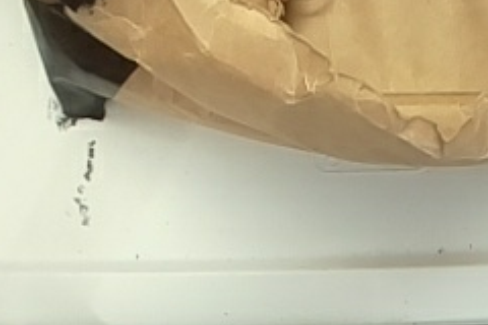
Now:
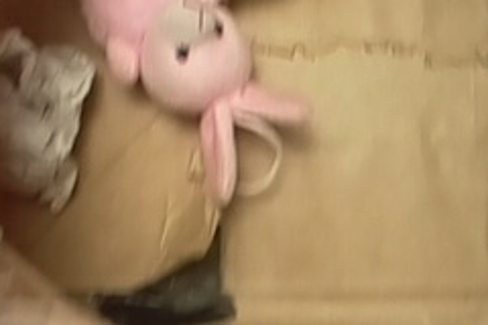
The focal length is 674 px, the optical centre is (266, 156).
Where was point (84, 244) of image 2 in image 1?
hidden
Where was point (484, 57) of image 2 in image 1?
out of view
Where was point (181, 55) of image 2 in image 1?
out of view
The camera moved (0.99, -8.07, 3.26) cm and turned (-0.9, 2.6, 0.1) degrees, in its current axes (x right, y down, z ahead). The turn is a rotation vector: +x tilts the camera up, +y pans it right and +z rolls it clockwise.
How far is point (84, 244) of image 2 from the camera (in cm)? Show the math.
In image 1: hidden, so can't triangulate
Depth ≈ 24.7 cm
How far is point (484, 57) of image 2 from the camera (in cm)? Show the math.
In image 1: out of view, so can't triangulate
Depth ≈ 25.6 cm
